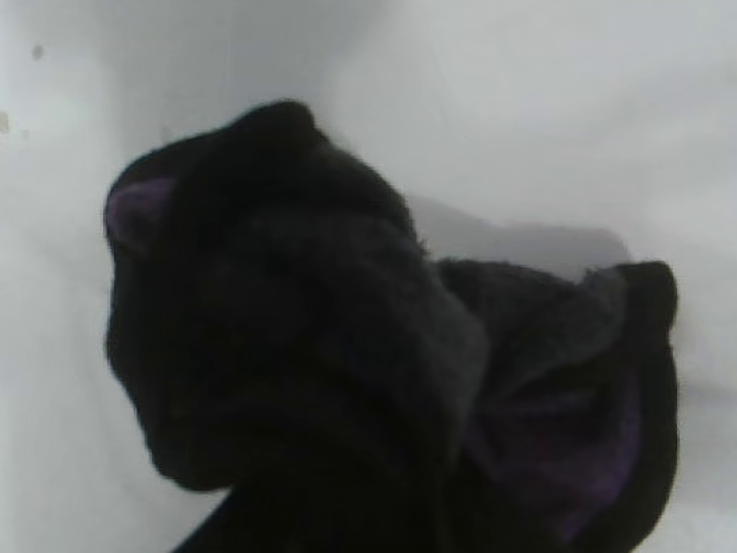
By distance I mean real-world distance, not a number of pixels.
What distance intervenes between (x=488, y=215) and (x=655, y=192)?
0.103ft

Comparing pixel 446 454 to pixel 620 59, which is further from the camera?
pixel 620 59

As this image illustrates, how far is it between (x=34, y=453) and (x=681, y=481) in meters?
0.150

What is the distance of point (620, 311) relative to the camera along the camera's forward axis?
12.4 centimetres

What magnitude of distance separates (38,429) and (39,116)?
0.080 meters

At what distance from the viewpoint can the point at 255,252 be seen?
0.090 metres

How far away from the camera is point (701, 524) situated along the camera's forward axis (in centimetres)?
13.6

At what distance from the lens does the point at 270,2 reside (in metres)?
0.163

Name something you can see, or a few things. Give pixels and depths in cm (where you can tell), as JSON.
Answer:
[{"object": "black rag", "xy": [315, 355]}, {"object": "table", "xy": [564, 91], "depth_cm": 14.4}]

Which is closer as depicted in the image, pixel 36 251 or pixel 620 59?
pixel 620 59

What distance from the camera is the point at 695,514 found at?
0.136 m

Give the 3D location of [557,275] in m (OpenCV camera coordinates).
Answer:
(0.038, 0.000, 0.143)

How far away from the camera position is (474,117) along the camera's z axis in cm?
14.9

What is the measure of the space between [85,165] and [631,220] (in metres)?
0.128

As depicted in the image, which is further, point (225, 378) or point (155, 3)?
point (155, 3)

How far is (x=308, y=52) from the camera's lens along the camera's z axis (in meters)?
0.160

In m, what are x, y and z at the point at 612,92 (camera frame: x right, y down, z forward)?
(0.048, -0.036, 0.142)

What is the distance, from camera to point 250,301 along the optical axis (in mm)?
88
